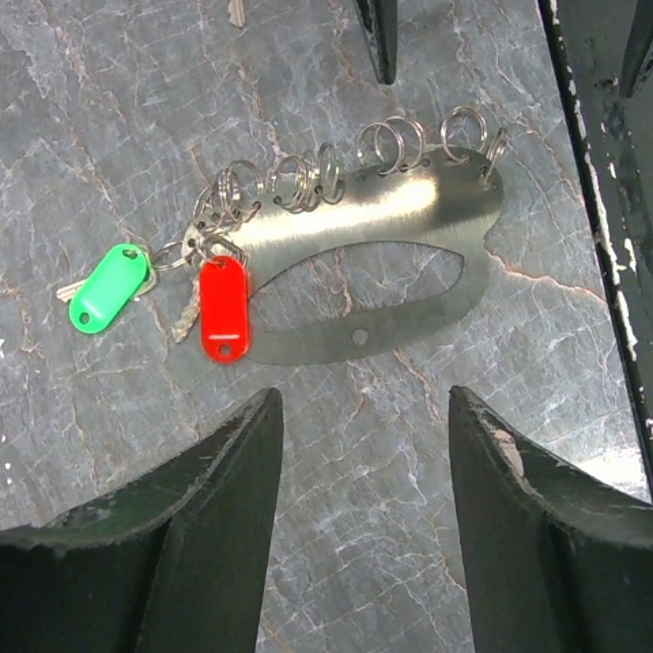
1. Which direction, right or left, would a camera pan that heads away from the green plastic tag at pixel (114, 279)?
right
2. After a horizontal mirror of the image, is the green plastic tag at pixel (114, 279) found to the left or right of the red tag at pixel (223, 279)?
right
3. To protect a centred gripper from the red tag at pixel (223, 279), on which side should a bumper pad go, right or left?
left
